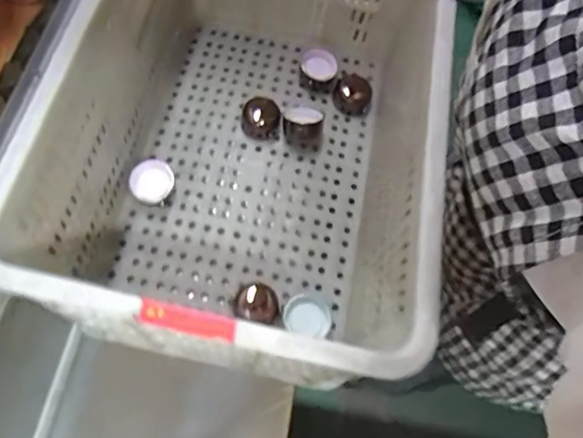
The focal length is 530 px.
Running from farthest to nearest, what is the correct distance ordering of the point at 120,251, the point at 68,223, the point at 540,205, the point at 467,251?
the point at 120,251 → the point at 68,223 → the point at 467,251 → the point at 540,205

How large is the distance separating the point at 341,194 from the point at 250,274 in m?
0.17

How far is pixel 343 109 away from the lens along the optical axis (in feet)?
2.64

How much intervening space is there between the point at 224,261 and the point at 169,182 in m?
0.13

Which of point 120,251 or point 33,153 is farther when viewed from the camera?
point 120,251

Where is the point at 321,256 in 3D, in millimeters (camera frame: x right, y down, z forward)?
(40, 48, 724)

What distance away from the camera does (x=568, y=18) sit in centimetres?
21.2

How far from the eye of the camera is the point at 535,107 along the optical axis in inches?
8.68

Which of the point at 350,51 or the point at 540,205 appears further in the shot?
the point at 350,51

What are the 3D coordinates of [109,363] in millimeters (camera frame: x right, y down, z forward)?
(-223, 173, 669)

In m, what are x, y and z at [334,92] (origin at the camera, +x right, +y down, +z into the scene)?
(0.065, -0.194, 0.795)

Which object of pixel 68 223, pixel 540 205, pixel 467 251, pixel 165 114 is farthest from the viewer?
pixel 165 114

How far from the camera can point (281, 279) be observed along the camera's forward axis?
707mm

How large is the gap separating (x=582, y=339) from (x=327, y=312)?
474mm

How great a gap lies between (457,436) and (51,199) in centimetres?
65.0

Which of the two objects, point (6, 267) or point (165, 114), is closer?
point (6, 267)

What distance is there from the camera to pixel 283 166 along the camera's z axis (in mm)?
750

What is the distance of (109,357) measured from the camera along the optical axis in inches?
26.42

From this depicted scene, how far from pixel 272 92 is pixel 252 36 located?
11.4 centimetres

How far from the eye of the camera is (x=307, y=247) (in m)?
0.72

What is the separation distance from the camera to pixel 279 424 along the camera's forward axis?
0.67m

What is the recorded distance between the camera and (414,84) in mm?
784

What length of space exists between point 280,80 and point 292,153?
0.440 ft
